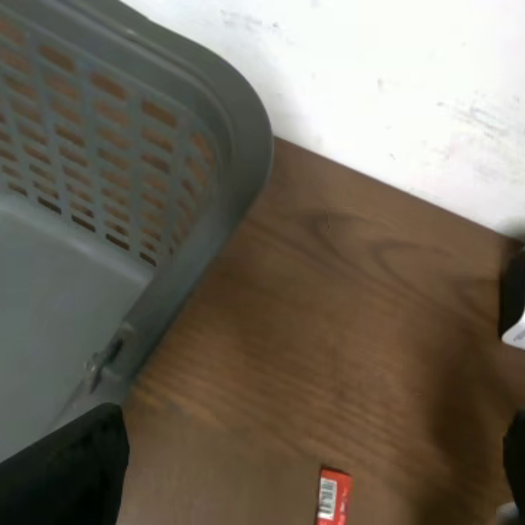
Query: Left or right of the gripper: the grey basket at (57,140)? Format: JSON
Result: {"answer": "left"}
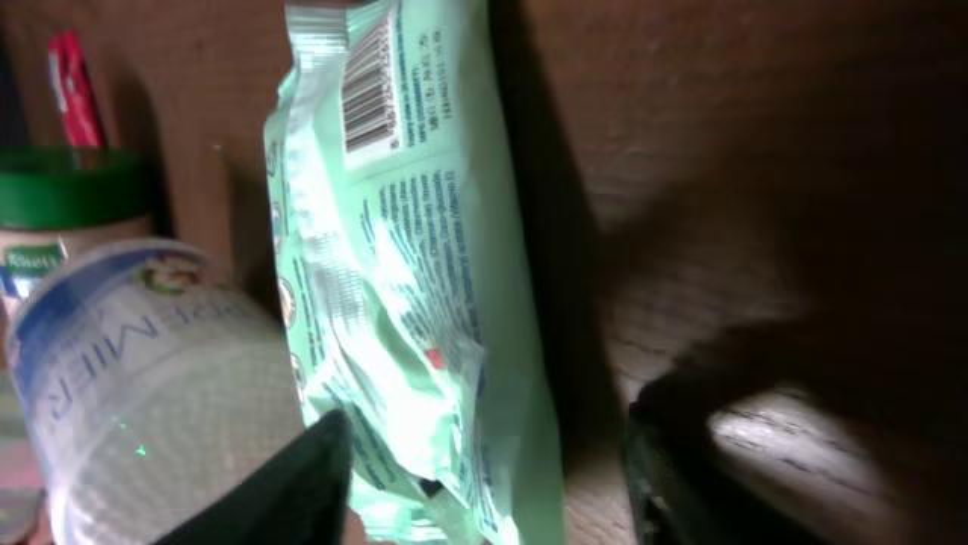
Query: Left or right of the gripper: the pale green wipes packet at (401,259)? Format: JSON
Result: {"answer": "left"}
